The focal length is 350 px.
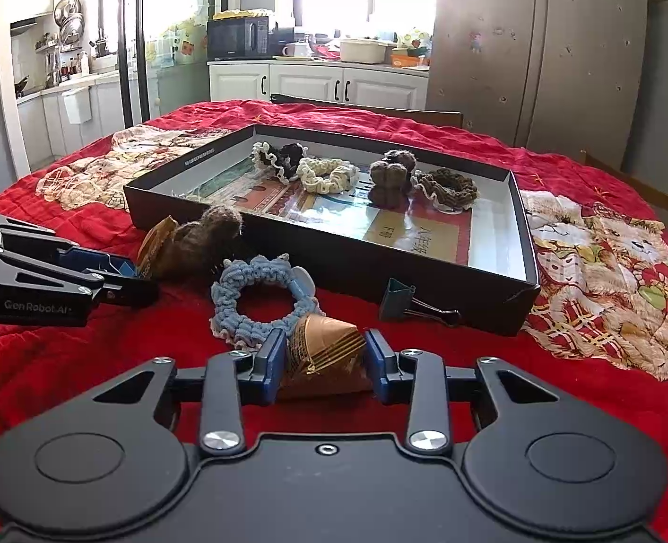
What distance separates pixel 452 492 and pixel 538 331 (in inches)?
7.52

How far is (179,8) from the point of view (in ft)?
5.166

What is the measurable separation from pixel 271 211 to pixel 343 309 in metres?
0.127

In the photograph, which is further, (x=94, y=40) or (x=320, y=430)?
(x=94, y=40)

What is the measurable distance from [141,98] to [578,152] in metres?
2.166

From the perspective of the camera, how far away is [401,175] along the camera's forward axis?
0.958ft

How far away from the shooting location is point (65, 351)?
162mm

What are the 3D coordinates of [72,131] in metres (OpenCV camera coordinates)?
(-2.326, -1.209, 2.308)

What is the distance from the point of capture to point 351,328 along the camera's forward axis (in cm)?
12.9

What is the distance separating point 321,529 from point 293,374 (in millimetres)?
92

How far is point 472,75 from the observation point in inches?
44.92

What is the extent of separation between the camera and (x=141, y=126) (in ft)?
1.734

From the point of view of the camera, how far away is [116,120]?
2.051m

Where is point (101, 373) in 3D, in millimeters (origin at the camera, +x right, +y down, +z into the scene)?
(-125, 57, 155)

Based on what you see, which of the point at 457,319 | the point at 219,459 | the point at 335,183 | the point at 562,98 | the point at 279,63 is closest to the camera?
the point at 219,459

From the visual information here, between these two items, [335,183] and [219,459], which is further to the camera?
[335,183]

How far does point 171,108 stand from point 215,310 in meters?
2.177

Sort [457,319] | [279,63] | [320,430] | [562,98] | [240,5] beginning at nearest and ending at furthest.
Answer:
[320,430], [457,319], [562,98], [279,63], [240,5]

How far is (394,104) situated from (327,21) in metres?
0.885

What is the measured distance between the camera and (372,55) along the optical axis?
1.640 m

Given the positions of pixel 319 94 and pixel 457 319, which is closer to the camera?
pixel 457 319

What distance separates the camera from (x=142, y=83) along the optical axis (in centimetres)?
152.1

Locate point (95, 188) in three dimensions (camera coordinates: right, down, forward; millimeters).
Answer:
(-289, -98, 348)
